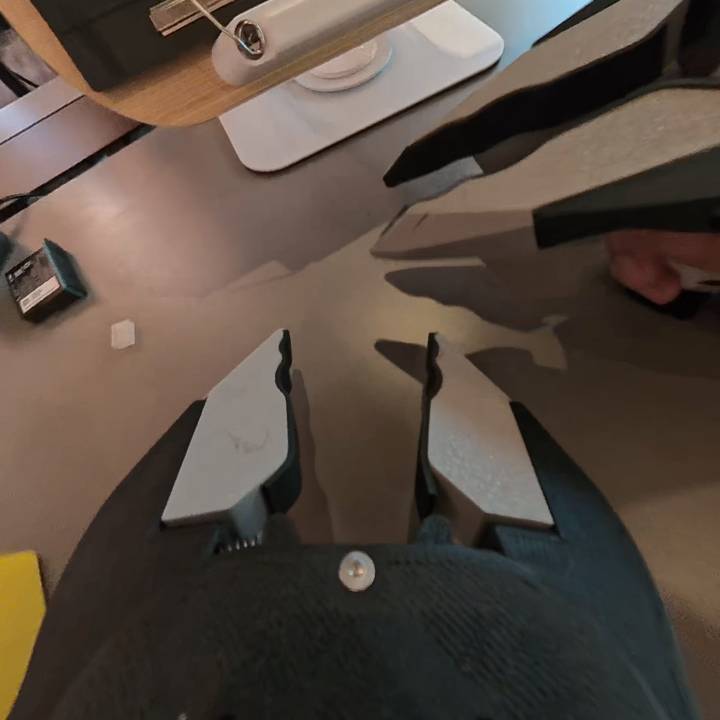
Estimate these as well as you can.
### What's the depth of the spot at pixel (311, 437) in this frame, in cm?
roughly 15.9 cm

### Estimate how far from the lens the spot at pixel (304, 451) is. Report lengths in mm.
roughly 156 mm

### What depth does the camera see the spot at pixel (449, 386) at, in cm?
roughly 9.7 cm

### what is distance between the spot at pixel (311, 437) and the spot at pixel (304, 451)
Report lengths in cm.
roughly 0.8 cm

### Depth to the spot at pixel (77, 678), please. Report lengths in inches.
roughly 1.7 in

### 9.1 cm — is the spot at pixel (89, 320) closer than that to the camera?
nope

